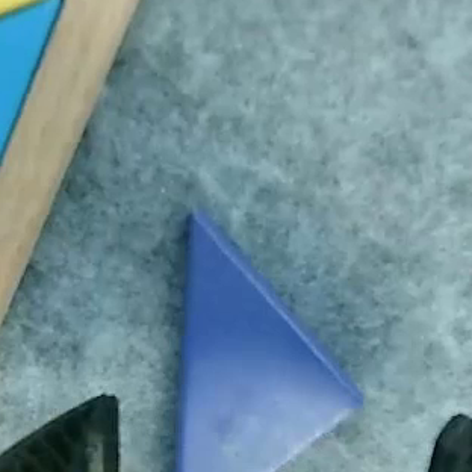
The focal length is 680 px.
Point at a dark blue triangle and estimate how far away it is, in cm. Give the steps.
Position in the image: (260, 392)
Opposite edges: (180, 377), (355, 387)
Apparent span = sqrt((355 - 180)^2 + (387 - 377)^2) = 175 px
Actual span: about 3.2 cm
Distance = focal length * actual span / apparent span = 680 * 3.2 / 175 = 12.4 cm
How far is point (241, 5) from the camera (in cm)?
11.8
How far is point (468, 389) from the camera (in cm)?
13.2
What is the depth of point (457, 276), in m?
0.127
